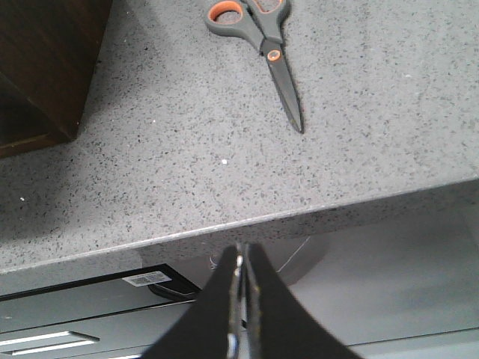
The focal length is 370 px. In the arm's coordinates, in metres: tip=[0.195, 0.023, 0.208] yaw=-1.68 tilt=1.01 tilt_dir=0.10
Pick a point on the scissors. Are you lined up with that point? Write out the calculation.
Scissors: at (257, 25)
Spot straight below the gripper: (304, 333)
Offset right in the image ≈ -0.010 m
Offset up in the image ≈ 0.264 m
Image right, in the arm's axes = (cos(yaw), sin(yaw)) = (cos(-1.68), sin(-1.68)) = (-0.109, -0.994)
Image up, in the arm's axes = (-sin(yaw), cos(yaw)) = (0.994, -0.109)
Move = offset right * image right + offset up * image up = -0.010 * (-0.109, -0.994) + 0.264 * (0.994, -0.109) = (0.264, -0.019) m
New position = tip + move = (0.195, 0.023) + (0.264, -0.019) = (0.459, 0.004) m
Distance to move = sqrt(0.264^2 + (-0.019)^2) = 0.265 m
Lined up (within 0.02 m)? 0.265 >= 0.02, so no
